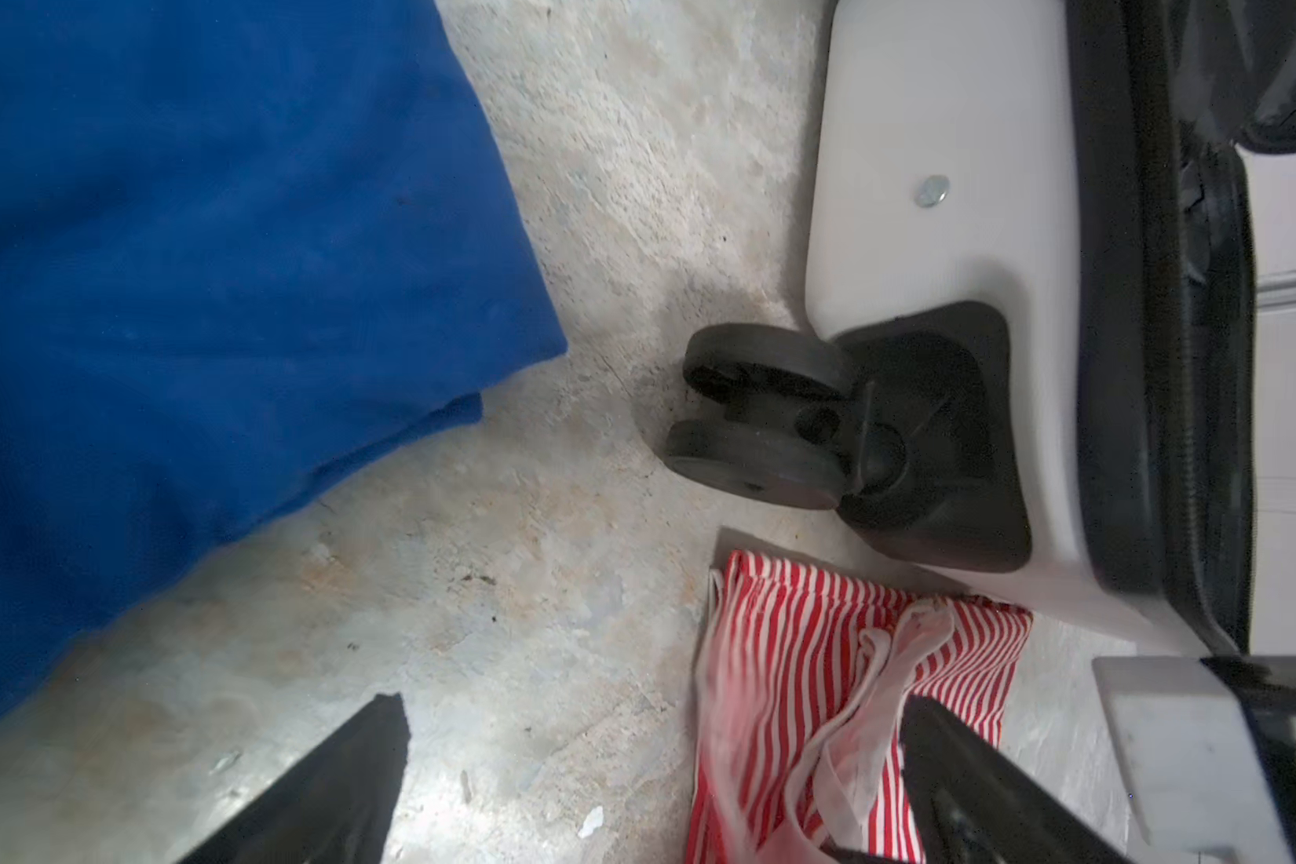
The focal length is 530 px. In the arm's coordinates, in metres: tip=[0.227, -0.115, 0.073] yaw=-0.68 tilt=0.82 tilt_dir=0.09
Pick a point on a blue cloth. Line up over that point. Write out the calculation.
Blue cloth: at (235, 289)
Going straight down, the gripper lands at: (501, 632)
Gap right in the image ≈ -0.061 m
Gap up in the image ≈ 0.073 m
Image right, in the arm's axes = (cos(yaw), sin(yaw)) = (cos(-0.68), sin(-0.68)) = (0.778, -0.629)
Image up, in the arm's axes = (-sin(yaw), cos(yaw)) = (0.629, 0.778)
Move = gap right · image right + gap up · image up = -0.061 · (0.778, -0.629) + 0.073 · (0.629, 0.778) = (-0.002, 0.095) m
New position = tip + move = (0.227, -0.115) + (-0.002, 0.095) = (0.225, -0.020) m
Length of the move = √((-0.002)² + 0.095²) = 0.095 m
Lined up to begin with (within 0.02 m)? 0.095 ≥ 0.02, so no
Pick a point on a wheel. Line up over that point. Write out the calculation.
Wheel: at (759, 463)
Going straight down, the gripper lands at: (501, 632)
Gap right in the image ≈ 0.055 m
Gap up in the image ≈ 0.043 m
Image right, in the arm's axes = (cos(yaw), sin(yaw)) = (cos(-0.68), sin(-0.68)) = (0.778, -0.629)
Image up, in the arm's axes = (-sin(yaw), cos(yaw)) = (0.629, 0.778)
Move = gap right · image right + gap up · image up = 0.055 · (0.778, -0.629) + 0.043 · (0.629, 0.778) = (0.070, -0.001) m
New position = tip + move = (0.227, -0.115) + (0.070, -0.001) = (0.297, -0.116) m
Length of the move = √(0.070² + (-0.001)²) = 0.070 m
Lined up to begin with (within 0.02 m)? 0.070 ≥ 0.02, so no
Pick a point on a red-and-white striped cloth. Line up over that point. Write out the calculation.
Red-and-white striped cloth: at (790, 617)
Going straight down, the gripper lands at: (501, 632)
Gap right in the image ≈ 0.118 m
Gap up in the image ≈ -0.015 m (measured parallel to the ground, though from here the point appears above the landing spot)
Image right, in the arm's axes = (cos(yaw), sin(yaw)) = (cos(-0.68), sin(-0.68)) = (0.778, -0.629)
Image up, in the arm's axes = (-sin(yaw), cos(yaw)) = (0.629, 0.778)
Move = gap right · image right + gap up · image up = 0.118 · (0.778, -0.629) + (-0.015) · (0.629, 0.778) = (0.082, -0.086) m
New position = tip + move = (0.227, -0.115) + (0.082, -0.086) = (0.309, -0.201) m
Length of the move = √(0.082² + (-0.086)²) = 0.119 m
Lined up to begin with (within 0.02 m)? 0.119 ≥ 0.02, so no
